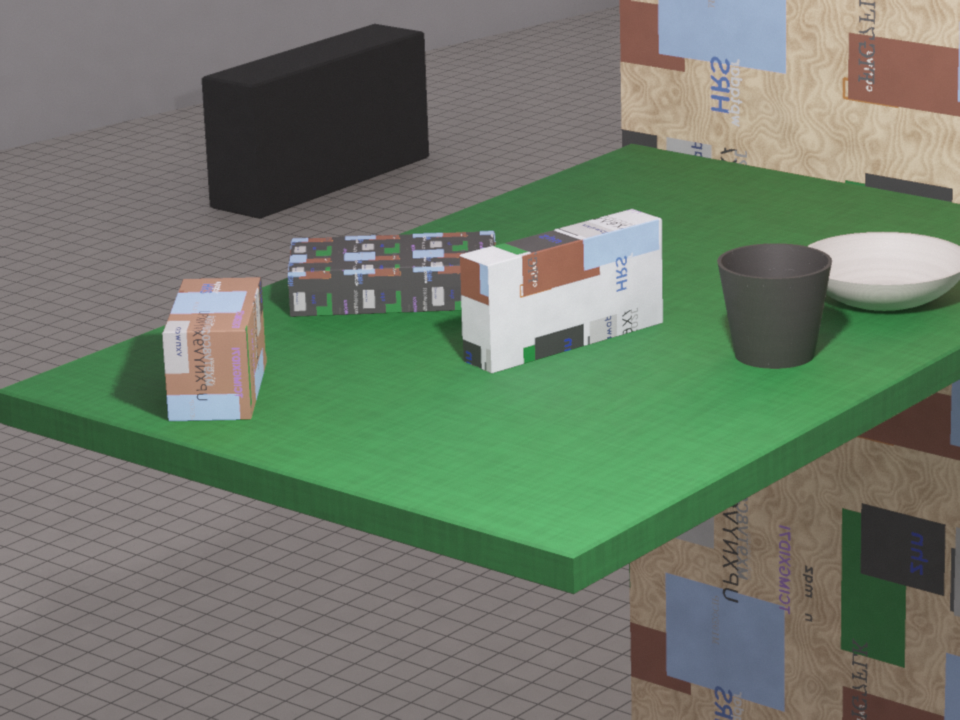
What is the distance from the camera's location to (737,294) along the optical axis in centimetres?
237.8

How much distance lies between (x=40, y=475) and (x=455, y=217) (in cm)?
163.4

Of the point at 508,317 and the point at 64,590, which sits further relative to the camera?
the point at 64,590

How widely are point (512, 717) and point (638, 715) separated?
12.84 inches

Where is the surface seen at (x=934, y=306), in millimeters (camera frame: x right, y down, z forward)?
(378, -44, 2524)

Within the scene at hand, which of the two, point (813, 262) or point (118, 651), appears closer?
point (813, 262)

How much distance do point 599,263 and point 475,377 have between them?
0.144 m

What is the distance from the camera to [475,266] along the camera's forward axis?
2.388 meters

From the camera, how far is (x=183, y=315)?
233.8 centimetres

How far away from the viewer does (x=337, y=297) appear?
8.353ft

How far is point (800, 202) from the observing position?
9.230 feet

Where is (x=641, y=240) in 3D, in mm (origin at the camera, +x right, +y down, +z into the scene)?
(131, -97, 2468)

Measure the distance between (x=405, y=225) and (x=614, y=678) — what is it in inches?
73.63

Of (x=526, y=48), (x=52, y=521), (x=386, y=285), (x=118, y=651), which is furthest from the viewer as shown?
(x=526, y=48)

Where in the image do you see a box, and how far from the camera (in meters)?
(215, 349), 2.307 meters

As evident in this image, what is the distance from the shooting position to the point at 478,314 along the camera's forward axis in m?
2.400

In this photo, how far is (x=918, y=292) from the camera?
2479 mm

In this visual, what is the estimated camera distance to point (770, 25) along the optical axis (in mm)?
2872
